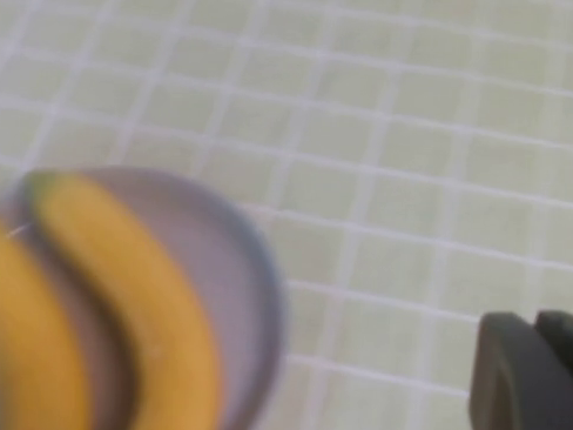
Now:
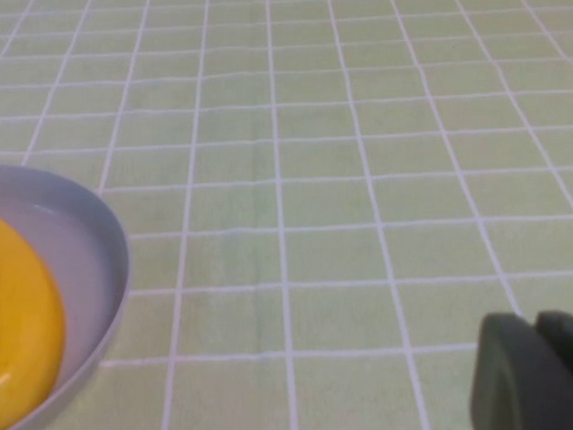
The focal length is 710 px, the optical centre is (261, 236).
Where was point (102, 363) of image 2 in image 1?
[246, 428]
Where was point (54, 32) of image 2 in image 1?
out of view
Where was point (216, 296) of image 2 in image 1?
[357, 379]
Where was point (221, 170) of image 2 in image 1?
[386, 215]
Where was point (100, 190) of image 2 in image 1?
[269, 214]
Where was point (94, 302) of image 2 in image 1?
[247, 358]
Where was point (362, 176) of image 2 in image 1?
[528, 262]
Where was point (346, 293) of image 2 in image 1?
hidden
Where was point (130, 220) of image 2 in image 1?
[290, 259]
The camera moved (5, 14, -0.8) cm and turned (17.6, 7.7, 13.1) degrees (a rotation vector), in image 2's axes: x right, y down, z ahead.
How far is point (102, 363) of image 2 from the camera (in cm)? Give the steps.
Same point in image 1: (246, 428)
Lens distortion: small
With the camera's turn undone = (246, 428) rotated by (-17.6, -7.7, -13.1) degrees = (219, 703)
Disparity in y = 703 - 363 = 340 px
Pixels from centre = 703 - 236 = 467 px
Depth = (focal length * move down - pixels from centre * move ahead) / disparity = (710 * 14 - 467 * (-0.8)) / 340 = (9940 - (-373.6)) / 340 = 10313.6 / 340 = 30.3 cm
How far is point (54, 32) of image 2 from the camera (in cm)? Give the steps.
Same point in image 1: out of view, so can't triangulate
Depth by eye ~ 55.7 cm
